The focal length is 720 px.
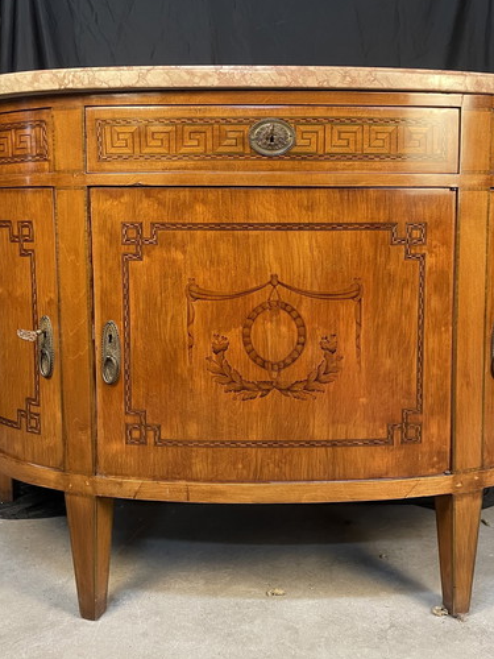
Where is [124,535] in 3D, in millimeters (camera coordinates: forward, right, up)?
(1725, -286, -481)

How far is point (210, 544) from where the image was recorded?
167cm

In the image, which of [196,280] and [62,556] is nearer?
[196,280]

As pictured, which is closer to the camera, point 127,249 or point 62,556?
point 127,249

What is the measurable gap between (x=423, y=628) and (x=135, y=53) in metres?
2.04

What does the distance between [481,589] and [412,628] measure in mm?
221

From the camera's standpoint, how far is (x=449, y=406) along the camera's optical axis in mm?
1291

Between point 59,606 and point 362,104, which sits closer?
point 362,104

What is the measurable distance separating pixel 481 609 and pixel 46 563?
916 millimetres

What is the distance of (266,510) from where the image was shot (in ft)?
6.08

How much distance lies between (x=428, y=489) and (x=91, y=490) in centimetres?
61

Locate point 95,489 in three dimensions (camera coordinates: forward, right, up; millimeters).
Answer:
(1331, -274, -289)

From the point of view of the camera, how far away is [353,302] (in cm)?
125

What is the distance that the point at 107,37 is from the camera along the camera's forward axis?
2.49 meters

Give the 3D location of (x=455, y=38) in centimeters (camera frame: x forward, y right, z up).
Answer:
(243, 73, 102)

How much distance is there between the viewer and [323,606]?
1.42 m

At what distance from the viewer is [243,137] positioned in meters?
1.20

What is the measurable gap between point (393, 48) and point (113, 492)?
1872mm

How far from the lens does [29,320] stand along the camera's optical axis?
1.36 meters

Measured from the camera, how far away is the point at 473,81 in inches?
47.1

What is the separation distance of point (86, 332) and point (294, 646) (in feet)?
2.18
